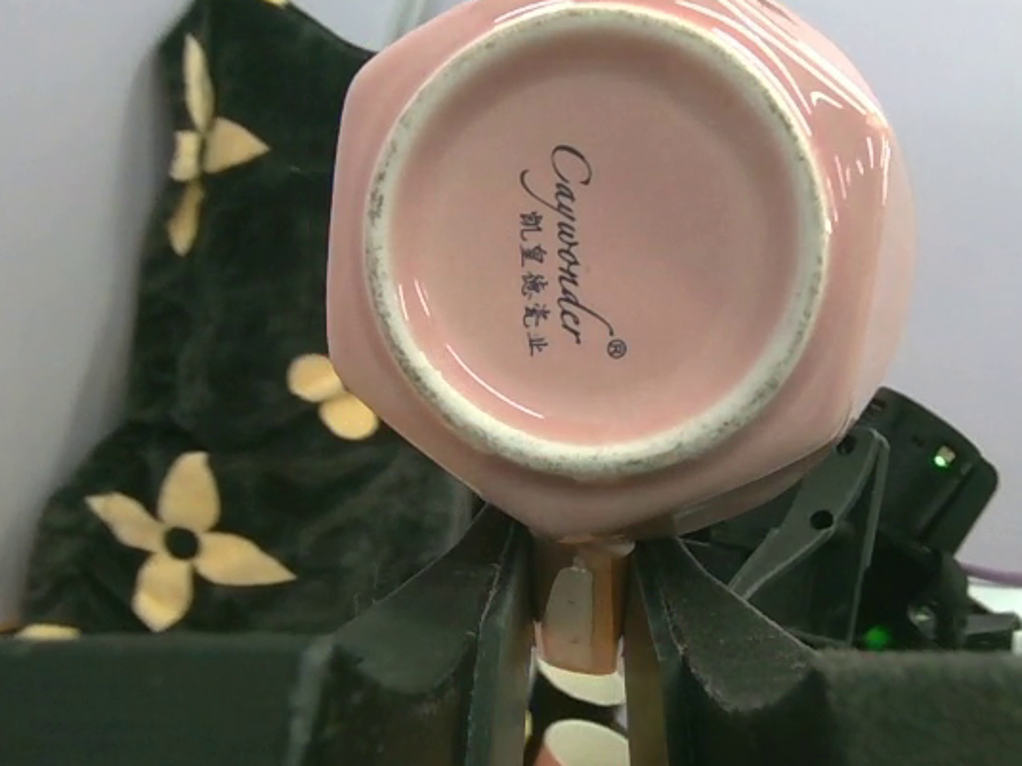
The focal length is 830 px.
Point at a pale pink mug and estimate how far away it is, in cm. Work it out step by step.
Location: (623, 218)
Edges: (374, 57), (854, 417)
Apparent span = √((854 - 374)² + (417 - 57)²) = 600 px
Physical span ≈ 6.5 cm
Distance from the camera = focal length · physical span / apparent span = 830 · 6.5 / 600 = 9.0 cm
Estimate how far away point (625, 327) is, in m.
0.09
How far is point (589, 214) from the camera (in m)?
0.09
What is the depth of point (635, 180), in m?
0.09
